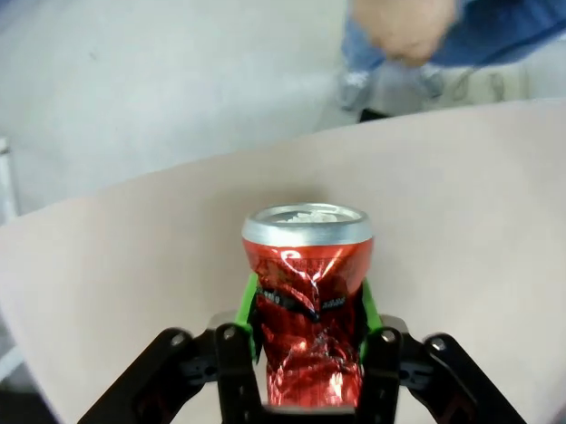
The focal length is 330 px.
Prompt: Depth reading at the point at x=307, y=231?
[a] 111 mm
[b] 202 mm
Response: a

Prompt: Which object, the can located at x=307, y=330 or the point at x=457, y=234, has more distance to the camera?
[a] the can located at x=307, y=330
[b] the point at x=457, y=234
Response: b

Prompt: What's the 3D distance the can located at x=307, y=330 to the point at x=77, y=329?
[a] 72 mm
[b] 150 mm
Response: b

